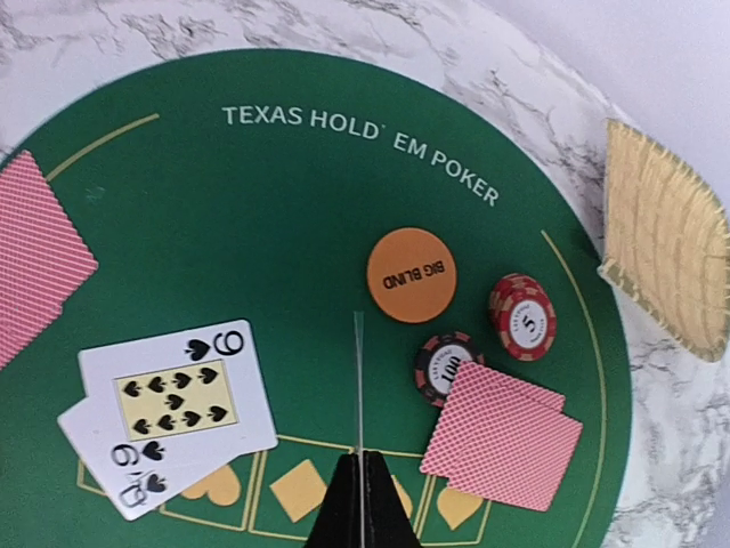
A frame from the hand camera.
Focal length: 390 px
Query: What's the distance between the point at (163, 167) and the point at (518, 384), in cm? Answer in a sentence.
Result: The point at (163, 167) and the point at (518, 384) are 22.5 cm apart.
Query: Tell me if the point at (252, 379) is nearer to the camera than 10 cm.
Result: nope
Query: Would you say the point at (163, 167) or the point at (548, 224) is farther from the camera? Answer in a sentence.
Result: In terms of distance to the camera, between the point at (163, 167) and the point at (548, 224) the larger belongs to the point at (548, 224).
Query: Tell me how far it is between the point at (504, 330) and the point at (496, 182). (in cm) Answer in a sentence.
Result: The vector from the point at (504, 330) to the point at (496, 182) has a length of 9.2 cm.
Query: How long would a straight line from the point at (252, 379) to the point at (548, 224) be, in cm? Answer in a sentence.
Result: The Euclidean distance from the point at (252, 379) to the point at (548, 224) measures 20.0 cm.
Query: What depth does the camera see the point at (630, 65) at, in cm? Answer in a sentence.
Result: Looking through the camera, the point at (630, 65) is about 25.1 cm away.
Query: Tell me how far into the scene the point at (496, 182) sits, measured from the camera. (in cm) Answer in a sentence.
Result: The distance from the camera to the point at (496, 182) is 22.8 cm.
